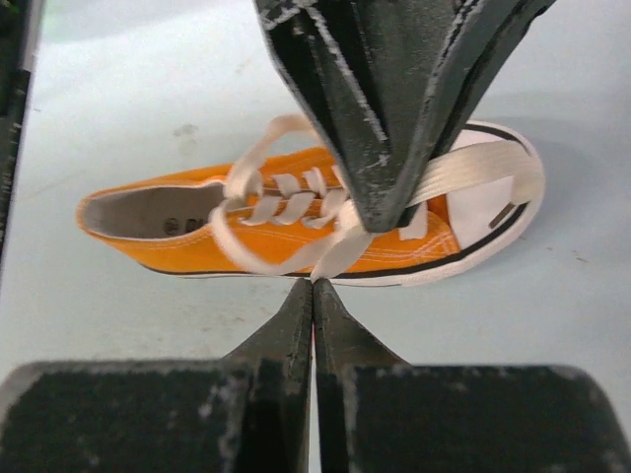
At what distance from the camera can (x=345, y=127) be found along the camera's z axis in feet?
0.465

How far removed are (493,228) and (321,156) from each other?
0.313 ft

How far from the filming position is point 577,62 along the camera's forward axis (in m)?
0.246

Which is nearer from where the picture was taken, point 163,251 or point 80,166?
point 163,251

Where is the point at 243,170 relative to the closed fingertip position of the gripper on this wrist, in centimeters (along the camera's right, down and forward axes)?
(-3.4, -5.0, 5.5)

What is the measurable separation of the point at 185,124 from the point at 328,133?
0.206 m

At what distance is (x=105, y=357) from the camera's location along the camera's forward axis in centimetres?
30.4

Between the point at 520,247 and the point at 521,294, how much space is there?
0.026 meters

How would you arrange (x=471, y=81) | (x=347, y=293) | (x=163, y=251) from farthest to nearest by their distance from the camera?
1. (x=347, y=293)
2. (x=163, y=251)
3. (x=471, y=81)

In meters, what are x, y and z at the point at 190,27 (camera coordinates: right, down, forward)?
(-0.098, -0.164, 0.330)

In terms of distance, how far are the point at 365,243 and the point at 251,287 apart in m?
0.133

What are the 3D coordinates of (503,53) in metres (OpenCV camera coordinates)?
(0.051, -0.050, 0.116)

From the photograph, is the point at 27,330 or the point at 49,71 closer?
the point at 27,330

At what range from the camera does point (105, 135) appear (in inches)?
13.28

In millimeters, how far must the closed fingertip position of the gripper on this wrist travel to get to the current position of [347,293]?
116

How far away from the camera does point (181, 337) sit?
289 mm

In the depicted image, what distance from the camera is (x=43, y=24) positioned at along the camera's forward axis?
0.379m

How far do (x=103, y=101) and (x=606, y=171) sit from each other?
36.1cm

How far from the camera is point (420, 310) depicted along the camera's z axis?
0.248 m

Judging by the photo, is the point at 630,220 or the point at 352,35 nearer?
the point at 352,35

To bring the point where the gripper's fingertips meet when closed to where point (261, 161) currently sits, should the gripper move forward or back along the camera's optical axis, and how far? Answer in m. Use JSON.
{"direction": "forward", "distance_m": 0.062}

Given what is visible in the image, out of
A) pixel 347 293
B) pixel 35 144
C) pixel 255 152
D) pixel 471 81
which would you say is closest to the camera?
pixel 471 81

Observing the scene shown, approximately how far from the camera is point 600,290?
0.735 feet

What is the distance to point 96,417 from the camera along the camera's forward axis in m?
0.031

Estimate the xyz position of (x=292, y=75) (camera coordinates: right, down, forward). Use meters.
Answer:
(-0.007, -0.051, 0.134)

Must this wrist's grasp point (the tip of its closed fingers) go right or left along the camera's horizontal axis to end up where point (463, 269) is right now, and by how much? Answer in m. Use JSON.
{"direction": "right", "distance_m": 0.080}

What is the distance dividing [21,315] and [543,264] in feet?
1.230
